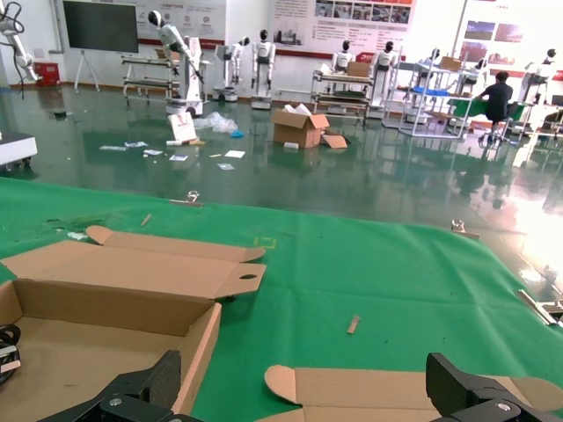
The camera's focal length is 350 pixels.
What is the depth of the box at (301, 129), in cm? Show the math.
Real size ≈ 56.7 cm
Edges: (274, 127), (321, 131)
Apparent size = √((321 - 274)² + (131 - 127)²) = 47 px
Depth = focal length × real size / apparent size = 350 × 56.7 / 47 = 422.2 cm
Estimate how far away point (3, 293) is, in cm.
37.7
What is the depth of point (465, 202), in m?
3.250
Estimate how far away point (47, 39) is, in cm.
574.1
